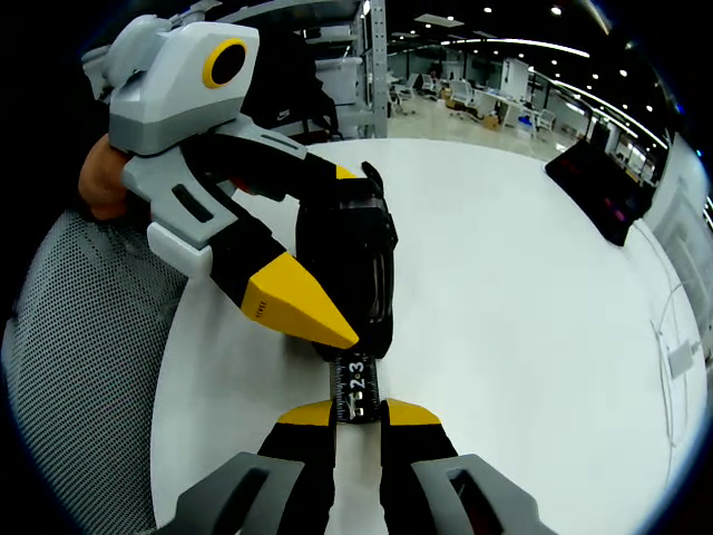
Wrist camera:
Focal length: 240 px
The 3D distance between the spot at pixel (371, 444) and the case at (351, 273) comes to 9.5 cm.
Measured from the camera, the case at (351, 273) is 10.9 cm away.
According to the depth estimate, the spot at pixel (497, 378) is 12.4 cm from the camera.
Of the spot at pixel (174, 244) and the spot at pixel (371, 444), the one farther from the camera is the spot at pixel (371, 444).
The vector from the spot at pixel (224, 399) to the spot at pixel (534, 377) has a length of 20.9 cm.
